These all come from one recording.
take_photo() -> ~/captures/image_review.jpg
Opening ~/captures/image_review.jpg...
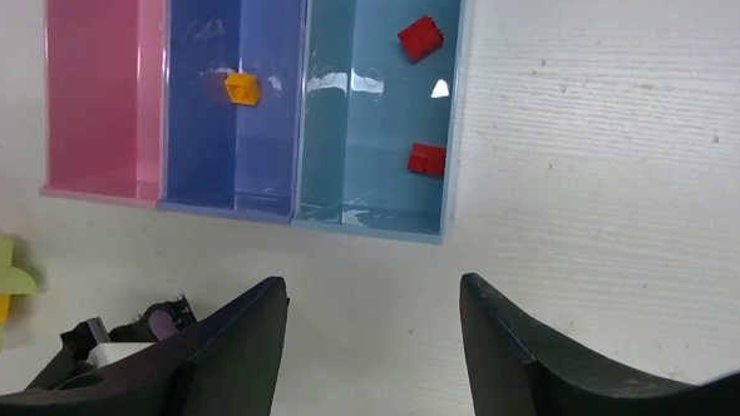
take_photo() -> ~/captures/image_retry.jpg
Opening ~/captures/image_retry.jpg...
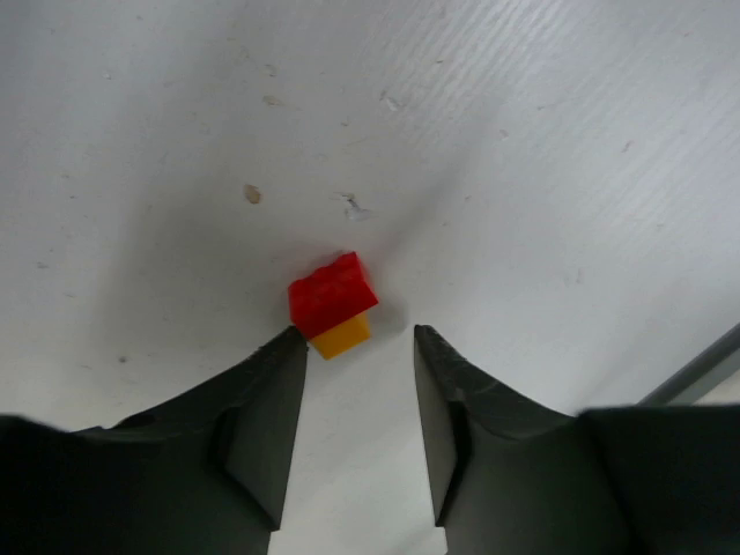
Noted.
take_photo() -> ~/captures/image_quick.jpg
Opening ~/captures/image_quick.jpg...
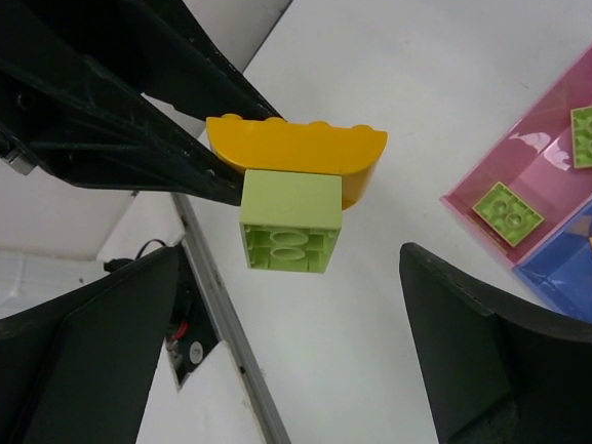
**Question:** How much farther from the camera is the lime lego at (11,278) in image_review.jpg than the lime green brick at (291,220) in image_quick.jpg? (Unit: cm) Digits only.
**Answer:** 21.5

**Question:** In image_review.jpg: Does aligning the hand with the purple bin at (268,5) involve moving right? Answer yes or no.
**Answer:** No.

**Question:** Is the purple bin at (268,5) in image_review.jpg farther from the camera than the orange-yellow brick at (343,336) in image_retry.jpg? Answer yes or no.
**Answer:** Yes.

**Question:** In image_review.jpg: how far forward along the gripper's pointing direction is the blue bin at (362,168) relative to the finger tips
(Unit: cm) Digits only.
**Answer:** 13.8

